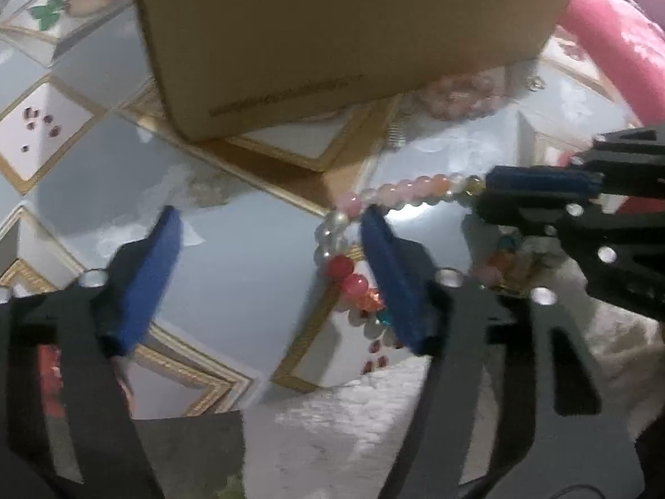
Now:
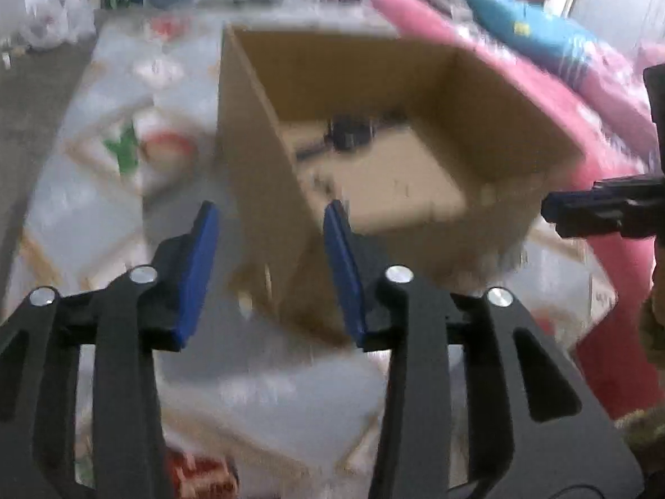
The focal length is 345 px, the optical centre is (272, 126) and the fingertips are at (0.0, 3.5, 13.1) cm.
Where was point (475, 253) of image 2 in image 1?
[473, 63]
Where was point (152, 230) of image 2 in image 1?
[58, 69]
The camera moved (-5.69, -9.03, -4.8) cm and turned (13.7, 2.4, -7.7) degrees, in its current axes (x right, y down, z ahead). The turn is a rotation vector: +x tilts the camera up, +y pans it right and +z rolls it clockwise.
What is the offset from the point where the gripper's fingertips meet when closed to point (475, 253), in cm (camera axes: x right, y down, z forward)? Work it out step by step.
Match in image 1: (473, 63)
Lens distortion: too large to triangulate
Depth by eye ≈ 23.5 cm
Right of the camera ≈ 16.8 cm
Down from the camera ≈ 10.5 cm
Offset = (right, down, depth) - fingertips = (16.8, 10.5, 23.5) - (0.0, 3.5, 13.1) = (16.8, 7.0, 10.4) cm
If I closed now, would that point be between the fingertips? no
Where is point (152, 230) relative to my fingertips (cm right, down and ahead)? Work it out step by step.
Match in image 1: (58, 69)
Lens distortion: too large to triangulate
Depth by eye ≈ 24.6 cm
Right of the camera ≈ -9.2 cm
Down from the camera ≈ 8.0 cm
Offset = (right, down, depth) - fingertips = (-9.2, 8.0, 24.6) - (0.0, 3.5, 13.1) = (-9.2, 4.5, 11.5) cm
If I closed now, would that point be between the fingertips? no
